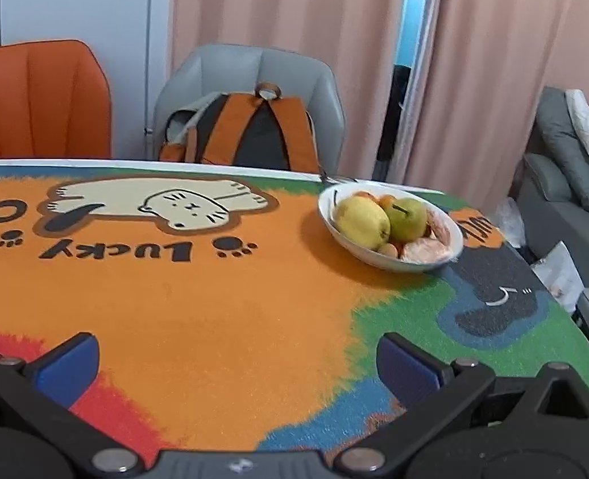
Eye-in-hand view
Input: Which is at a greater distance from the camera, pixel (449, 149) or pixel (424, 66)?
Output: pixel (449, 149)
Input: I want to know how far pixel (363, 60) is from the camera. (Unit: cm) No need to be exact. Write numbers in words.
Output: one hundred sixty-seven centimetres
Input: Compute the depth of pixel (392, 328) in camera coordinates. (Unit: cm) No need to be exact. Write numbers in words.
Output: forty-three centimetres
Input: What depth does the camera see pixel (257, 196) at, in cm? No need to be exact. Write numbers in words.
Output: sixty-three centimetres
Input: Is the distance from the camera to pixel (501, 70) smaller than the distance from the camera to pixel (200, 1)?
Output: no
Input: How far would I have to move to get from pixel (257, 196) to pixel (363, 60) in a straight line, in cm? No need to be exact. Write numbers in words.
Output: one hundred thirty centimetres
